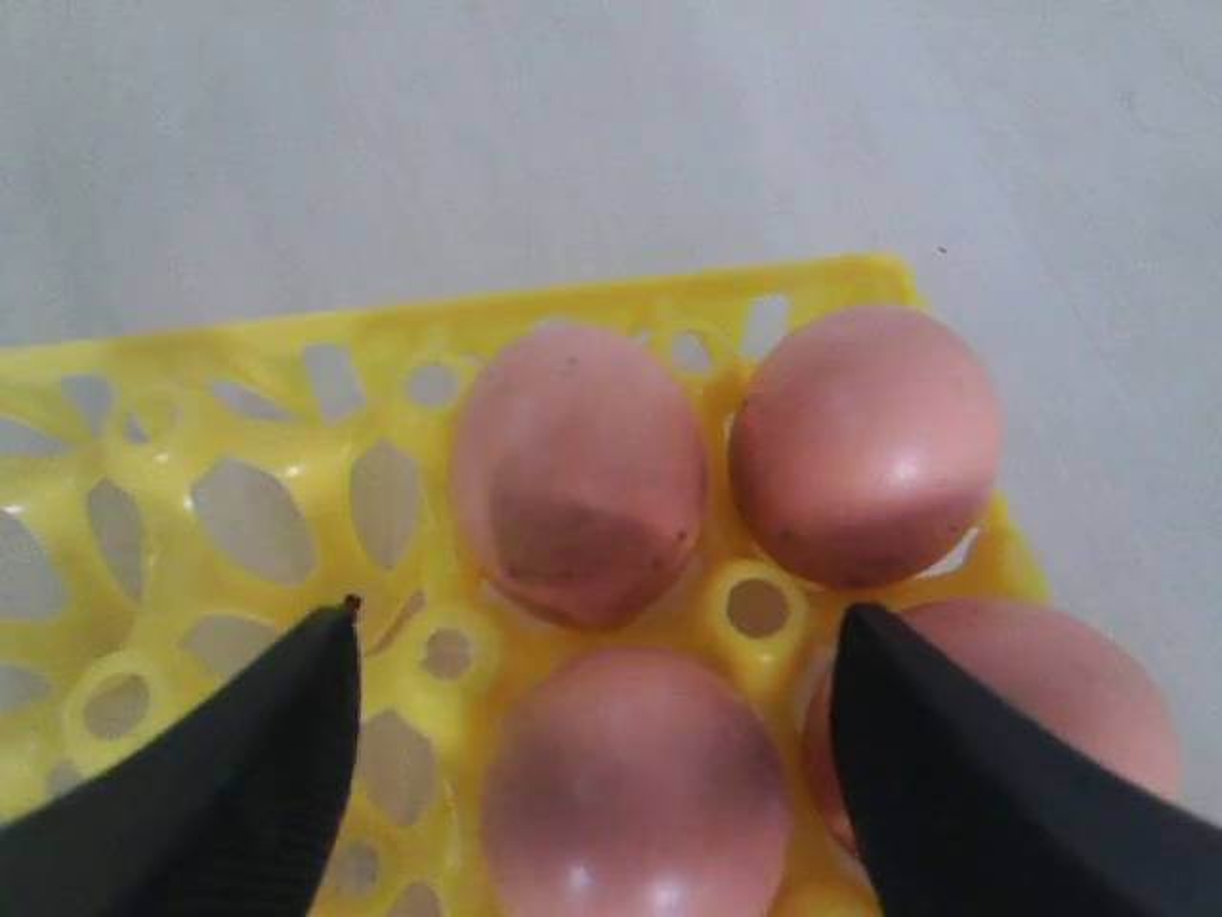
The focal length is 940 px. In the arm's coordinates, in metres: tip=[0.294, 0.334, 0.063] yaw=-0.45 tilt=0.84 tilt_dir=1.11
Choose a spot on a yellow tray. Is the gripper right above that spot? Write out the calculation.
Yellow tray: pixel (228, 384)
Where the gripper would land: (602, 676)
Error right in the image: about -0.073 m
Error up in the image: about 0.064 m
Image right, in the arm's axes = (cos(yaw), sin(yaw)) = (cos(-0.45), sin(-0.45)) = (0.900, -0.435)
Image up, in the arm's axes = (-sin(yaw), cos(yaw)) = (0.435, 0.900)
Move = error right * image right + error up * image up = -0.073 * (0.900, -0.435) + 0.064 * (0.435, 0.900) = (-0.038, 0.089) m
Target = tip + move = (0.294, 0.334) + (-0.038, 0.089) = (0.256, 0.423) m
Length of the move = sqrt((-0.038)^2 + 0.089^2) = 0.097 m
Lined up (within 0.02 m)? 0.097 >= 0.02, so no
